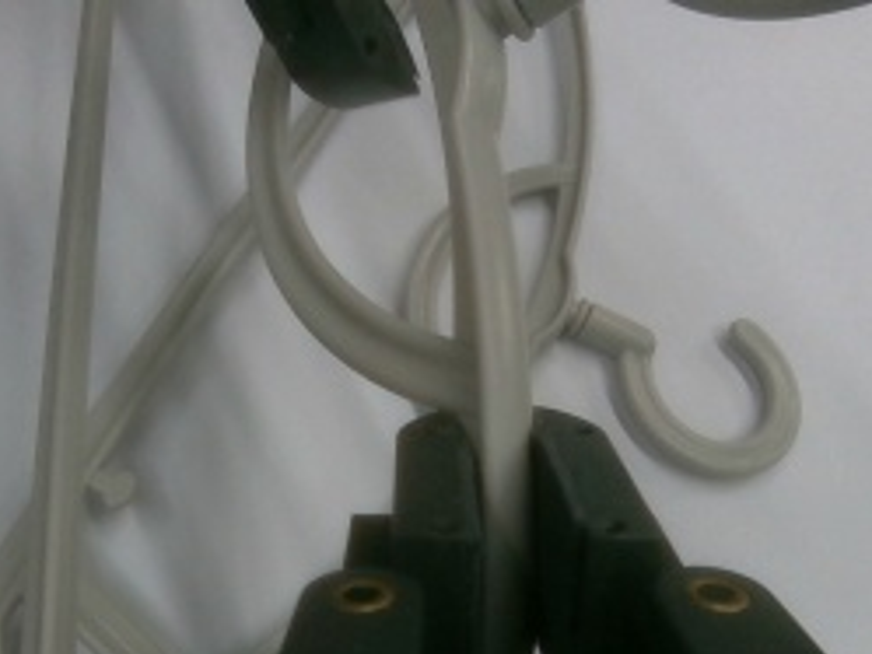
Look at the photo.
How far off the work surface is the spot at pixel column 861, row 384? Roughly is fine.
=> About 0 centimetres
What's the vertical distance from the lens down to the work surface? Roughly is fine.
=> About 20 centimetres
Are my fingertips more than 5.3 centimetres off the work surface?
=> Yep
